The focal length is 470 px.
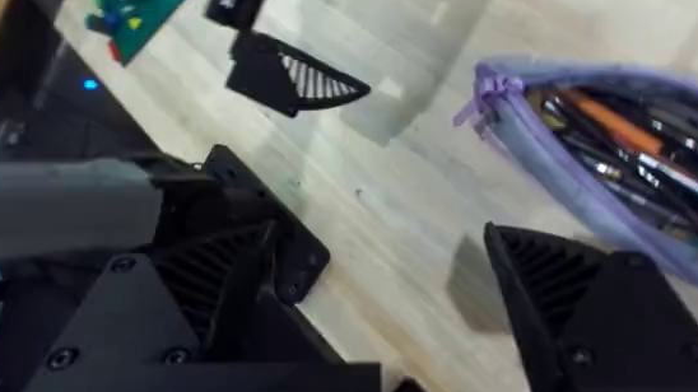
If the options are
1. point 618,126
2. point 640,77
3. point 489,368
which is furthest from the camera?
point 489,368

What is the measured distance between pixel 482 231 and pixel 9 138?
3147 mm

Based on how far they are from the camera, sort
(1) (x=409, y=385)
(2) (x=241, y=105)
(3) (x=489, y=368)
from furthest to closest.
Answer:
(2) (x=241, y=105) > (1) (x=409, y=385) > (3) (x=489, y=368)

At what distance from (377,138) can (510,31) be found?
0.491 ft

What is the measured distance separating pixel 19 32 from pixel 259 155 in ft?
3.678

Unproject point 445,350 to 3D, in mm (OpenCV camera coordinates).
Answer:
(84, 134, 401)

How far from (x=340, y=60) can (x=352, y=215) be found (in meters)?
0.158

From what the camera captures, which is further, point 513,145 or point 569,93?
point 513,145

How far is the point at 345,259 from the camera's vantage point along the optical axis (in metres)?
0.459

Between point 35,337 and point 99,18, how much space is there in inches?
61.06

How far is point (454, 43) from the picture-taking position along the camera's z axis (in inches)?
16.09

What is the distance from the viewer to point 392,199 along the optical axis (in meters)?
0.434

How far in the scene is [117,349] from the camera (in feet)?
0.383

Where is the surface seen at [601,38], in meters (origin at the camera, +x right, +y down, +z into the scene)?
(0.194, -0.121, 0.345)

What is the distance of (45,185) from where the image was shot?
1.034ft

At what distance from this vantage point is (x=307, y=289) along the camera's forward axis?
47.6cm

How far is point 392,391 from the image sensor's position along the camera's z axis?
0.416m

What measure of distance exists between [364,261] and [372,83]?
0.567 ft

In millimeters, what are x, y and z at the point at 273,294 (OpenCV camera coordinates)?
(-79, 103, 494)

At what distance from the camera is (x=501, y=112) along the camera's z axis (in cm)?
30.8

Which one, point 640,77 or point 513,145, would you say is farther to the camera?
point 513,145

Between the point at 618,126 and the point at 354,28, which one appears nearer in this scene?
the point at 618,126

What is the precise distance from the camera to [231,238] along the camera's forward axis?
0.170m
